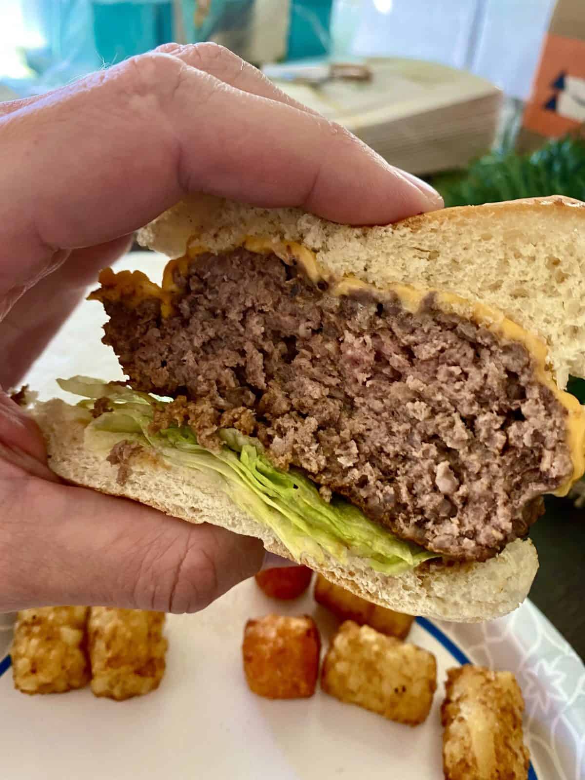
### Does the tater tot located at (380,674) surpass 3 cm in width? Write 1 for yes and 0 for no.
0

### How long would the tater tot located at (380,674) be if I held it up to a ruler?
2.8 cm

### Tell me how long the bottom bun located at (222,512) is, end to end.
10.1 cm

### Report the depth value at the shredded lettuce located at (248,479).
21.6 cm

### Sanity check: how long is the shredded lettuce located at (248,479) really?
8.1 cm

### Need the farther of the bottom bun located at (222,512) and the tater tot located at (380,674) from the camera.
the tater tot

### What is the depth value of the cooked ground beef located at (357,398)?
21.6 cm

